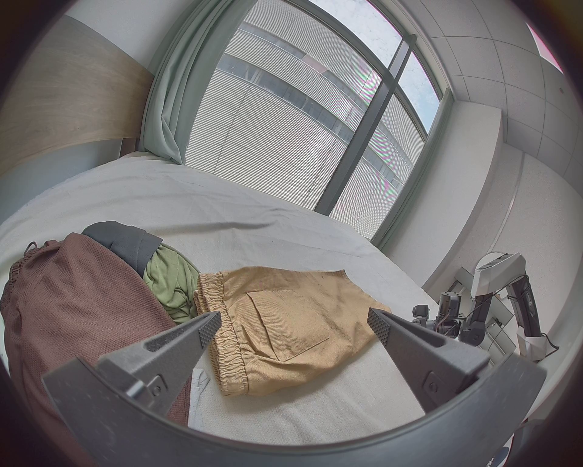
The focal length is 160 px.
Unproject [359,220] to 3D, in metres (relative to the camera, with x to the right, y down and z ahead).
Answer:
(0.811, -0.156, 1.782)

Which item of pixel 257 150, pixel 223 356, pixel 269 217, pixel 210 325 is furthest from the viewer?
pixel 257 150

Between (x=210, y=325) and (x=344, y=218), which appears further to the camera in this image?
(x=344, y=218)

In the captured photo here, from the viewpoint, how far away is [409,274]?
1.66 metres

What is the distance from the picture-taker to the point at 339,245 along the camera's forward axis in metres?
0.83

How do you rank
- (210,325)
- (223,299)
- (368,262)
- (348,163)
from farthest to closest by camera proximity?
(348,163) > (368,262) > (223,299) > (210,325)

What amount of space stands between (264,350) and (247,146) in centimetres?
117.3

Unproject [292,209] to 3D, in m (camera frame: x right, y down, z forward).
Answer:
(0.009, -0.164, 1.063)

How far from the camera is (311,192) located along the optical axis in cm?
146.2

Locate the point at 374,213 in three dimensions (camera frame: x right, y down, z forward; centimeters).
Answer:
(105.0, -25.3, 182.9)

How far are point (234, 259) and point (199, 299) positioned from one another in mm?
185

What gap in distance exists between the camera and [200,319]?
71mm

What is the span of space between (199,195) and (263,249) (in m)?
0.36

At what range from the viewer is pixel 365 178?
1.51 m

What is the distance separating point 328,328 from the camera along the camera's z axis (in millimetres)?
263

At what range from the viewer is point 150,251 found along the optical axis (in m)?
0.20

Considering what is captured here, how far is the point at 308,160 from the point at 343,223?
0.73 metres

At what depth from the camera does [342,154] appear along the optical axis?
4.507 feet

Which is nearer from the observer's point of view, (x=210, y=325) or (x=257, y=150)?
(x=210, y=325)

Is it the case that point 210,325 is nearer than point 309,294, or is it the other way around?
point 210,325

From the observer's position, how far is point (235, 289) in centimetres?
21.8

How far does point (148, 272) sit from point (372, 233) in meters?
2.25

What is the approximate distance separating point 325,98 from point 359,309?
4.809 feet
